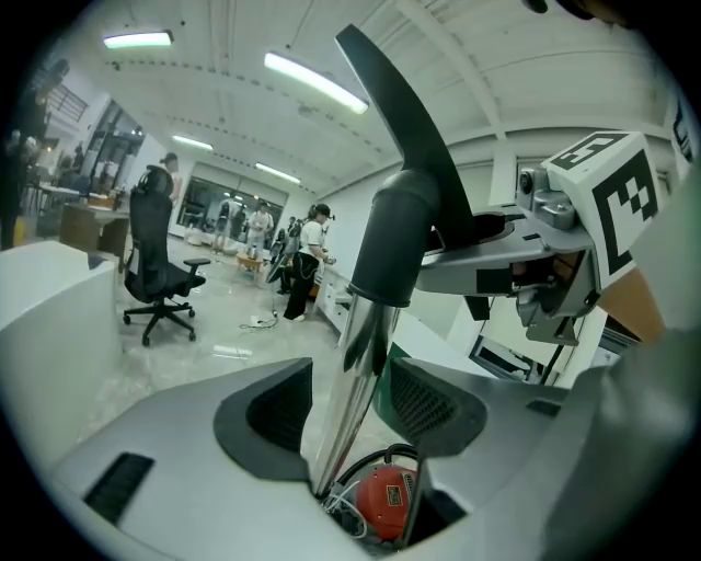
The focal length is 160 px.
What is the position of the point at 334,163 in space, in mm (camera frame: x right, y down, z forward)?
(-421, -2600, 3333)

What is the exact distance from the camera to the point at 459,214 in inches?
3.56

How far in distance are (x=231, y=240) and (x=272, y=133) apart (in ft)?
10.035

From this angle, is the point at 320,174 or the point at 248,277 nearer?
the point at 248,277

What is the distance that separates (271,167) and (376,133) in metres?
2.954

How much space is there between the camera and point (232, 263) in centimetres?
348.0

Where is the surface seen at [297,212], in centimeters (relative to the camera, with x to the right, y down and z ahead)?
(-167.4, -197.7, 465.2)

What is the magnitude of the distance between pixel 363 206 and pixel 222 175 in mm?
4296

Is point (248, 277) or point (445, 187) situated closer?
point (445, 187)

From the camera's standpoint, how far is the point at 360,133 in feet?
7.009

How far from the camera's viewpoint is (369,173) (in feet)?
9.761

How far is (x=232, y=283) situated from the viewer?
2385 mm

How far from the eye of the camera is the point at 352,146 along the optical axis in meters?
2.247

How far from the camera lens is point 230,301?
1.811 metres

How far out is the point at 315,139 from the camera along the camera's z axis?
257.1 centimetres

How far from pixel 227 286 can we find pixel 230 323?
1110 mm

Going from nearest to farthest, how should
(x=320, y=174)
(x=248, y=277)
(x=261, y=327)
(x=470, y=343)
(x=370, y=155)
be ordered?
(x=470, y=343) < (x=261, y=327) < (x=370, y=155) < (x=248, y=277) < (x=320, y=174)
